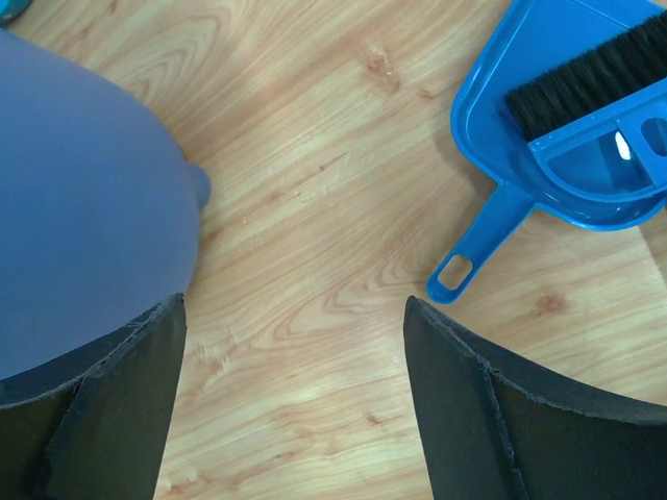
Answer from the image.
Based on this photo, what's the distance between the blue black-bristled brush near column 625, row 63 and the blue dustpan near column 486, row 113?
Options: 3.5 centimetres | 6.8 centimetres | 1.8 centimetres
6.8 centimetres
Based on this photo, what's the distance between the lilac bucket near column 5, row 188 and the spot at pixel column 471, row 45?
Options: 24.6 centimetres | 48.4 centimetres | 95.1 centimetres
24.6 centimetres
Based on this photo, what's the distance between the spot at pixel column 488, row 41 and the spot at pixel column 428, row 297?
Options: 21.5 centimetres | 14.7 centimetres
14.7 centimetres
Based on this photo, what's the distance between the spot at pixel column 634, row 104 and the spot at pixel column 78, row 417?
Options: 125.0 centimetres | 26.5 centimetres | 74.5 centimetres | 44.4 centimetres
26.5 centimetres
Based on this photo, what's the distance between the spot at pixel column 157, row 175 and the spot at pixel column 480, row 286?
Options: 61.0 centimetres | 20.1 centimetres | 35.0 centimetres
20.1 centimetres
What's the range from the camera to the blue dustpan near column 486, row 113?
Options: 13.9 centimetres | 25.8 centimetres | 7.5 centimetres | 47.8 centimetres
25.8 centimetres
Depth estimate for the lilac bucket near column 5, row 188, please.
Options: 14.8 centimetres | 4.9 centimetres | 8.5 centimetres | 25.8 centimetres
14.8 centimetres
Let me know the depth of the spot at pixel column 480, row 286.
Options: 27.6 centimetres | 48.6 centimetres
27.6 centimetres
